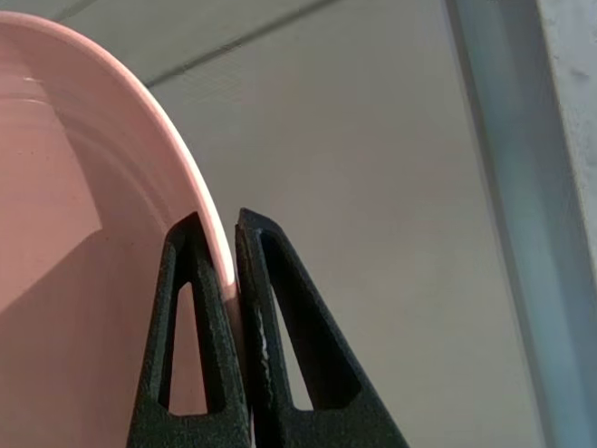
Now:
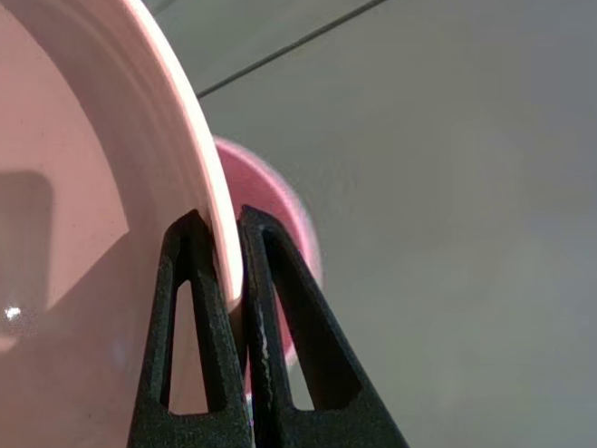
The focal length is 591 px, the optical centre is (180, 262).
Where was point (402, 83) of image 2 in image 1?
[209, 130]
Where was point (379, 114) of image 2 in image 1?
[192, 154]
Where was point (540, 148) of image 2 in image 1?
[306, 191]
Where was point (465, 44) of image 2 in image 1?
[252, 103]
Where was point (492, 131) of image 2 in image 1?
[274, 175]
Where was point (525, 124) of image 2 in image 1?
[296, 171]
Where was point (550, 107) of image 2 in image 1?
[312, 159]
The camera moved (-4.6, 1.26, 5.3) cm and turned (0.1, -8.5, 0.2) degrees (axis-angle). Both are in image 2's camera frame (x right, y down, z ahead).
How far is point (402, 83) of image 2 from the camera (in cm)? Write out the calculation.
Same point in image 1: (209, 130)
Lens distortion: small
With the camera's turn undone = (209, 130) rotated by (-0.1, 8.5, -0.2) degrees = (298, 128)
Parallax in x = 298 − 402 = -104 px
Pixels from centre = 298 − 180 = 118 px
Depth = (focal length × move right − pixels from centre × move ahead) ÷ parallax = (591 × (-4.6) − 118 × 5.3) ÷ (-104) = (-2718.6 − 625.4) ÷ (-104) = -3344 ÷ (-104) = 32.2 cm
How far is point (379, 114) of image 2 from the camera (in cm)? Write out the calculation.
Same point in image 1: (192, 154)
Lens distortion: small
With the camera's turn undone = (192, 154) rotated by (-0.1, 8.5, -0.2) degrees = (280, 153)
Parallax in x = 280 − 379 = -99 px
Pixels from centre = 280 − 180 = 100 px
Depth = (focal length × move right − pixels from centre × move ahead) ÷ parallax = (591 × (-4.6) − 100 × 5.3) ÷ (-99) = (-2718.6 − 530) ÷ (-99) = -3248.6 ÷ (-99) = 32.8 cm
